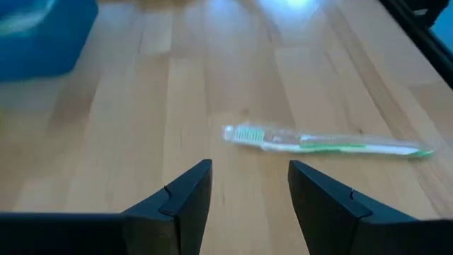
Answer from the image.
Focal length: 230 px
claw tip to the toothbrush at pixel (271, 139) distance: 0.132 m
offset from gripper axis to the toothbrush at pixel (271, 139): right by 0.034 m; down by 0.035 m
